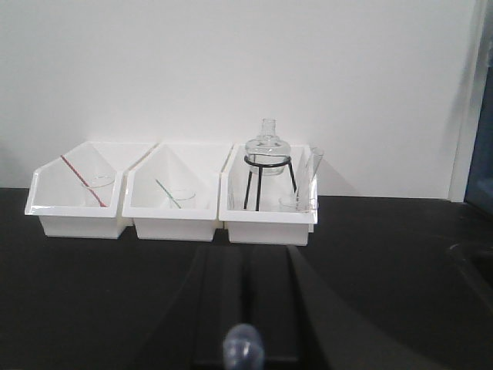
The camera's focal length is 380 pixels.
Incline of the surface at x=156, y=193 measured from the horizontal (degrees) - 80 degrees
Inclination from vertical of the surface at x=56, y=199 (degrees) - 20 degrees
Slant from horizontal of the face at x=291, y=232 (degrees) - 76 degrees
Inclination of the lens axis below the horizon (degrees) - 22 degrees
